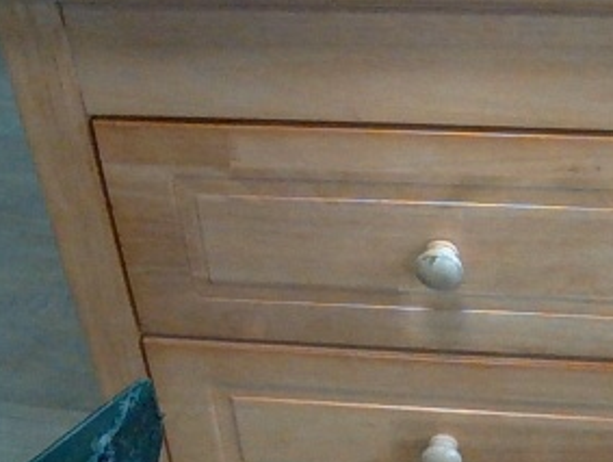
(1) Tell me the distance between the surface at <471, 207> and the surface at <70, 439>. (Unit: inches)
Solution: 14.7 inches.
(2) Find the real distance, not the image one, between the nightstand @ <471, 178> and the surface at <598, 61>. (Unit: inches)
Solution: 3.5 inches.
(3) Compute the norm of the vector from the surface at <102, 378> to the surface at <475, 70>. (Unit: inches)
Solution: 12.6 inches.
